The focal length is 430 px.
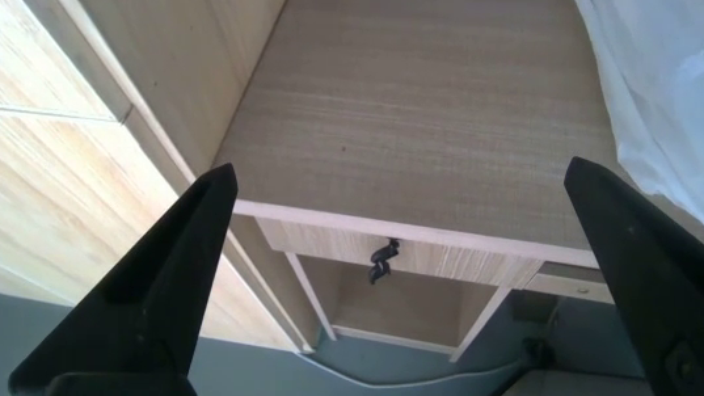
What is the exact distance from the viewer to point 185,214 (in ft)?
0.33

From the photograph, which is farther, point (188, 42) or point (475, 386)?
point (475, 386)

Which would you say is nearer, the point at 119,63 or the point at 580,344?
the point at 119,63

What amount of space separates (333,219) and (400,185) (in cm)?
6.7

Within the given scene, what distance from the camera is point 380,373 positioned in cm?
97.3

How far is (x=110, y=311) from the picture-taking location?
0.08 m

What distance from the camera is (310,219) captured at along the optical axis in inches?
15.25

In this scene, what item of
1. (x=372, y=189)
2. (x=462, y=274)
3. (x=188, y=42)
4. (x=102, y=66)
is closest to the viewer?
(x=102, y=66)

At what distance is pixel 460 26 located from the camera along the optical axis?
0.49 m

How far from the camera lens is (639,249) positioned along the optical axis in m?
0.09

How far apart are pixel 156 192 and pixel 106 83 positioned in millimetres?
120

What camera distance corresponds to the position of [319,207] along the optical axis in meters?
0.37

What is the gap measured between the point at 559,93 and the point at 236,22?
329 mm

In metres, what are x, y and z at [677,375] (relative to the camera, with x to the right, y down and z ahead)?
(0.063, 0.035, 0.081)

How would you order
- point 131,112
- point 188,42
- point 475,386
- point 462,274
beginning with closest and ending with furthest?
point 131,112 → point 188,42 → point 462,274 → point 475,386

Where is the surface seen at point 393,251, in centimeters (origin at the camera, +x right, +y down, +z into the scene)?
(4.0, 5.1, 40.9)

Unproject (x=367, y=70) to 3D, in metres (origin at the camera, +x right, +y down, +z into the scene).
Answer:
(0.017, -0.137, 0.458)

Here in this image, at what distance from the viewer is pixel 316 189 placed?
383mm

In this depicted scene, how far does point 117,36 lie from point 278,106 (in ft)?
0.62

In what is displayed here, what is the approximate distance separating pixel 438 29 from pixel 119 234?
425mm

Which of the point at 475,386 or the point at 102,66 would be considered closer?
the point at 102,66

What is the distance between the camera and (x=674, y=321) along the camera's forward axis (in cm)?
8.2

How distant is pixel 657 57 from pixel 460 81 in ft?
0.58
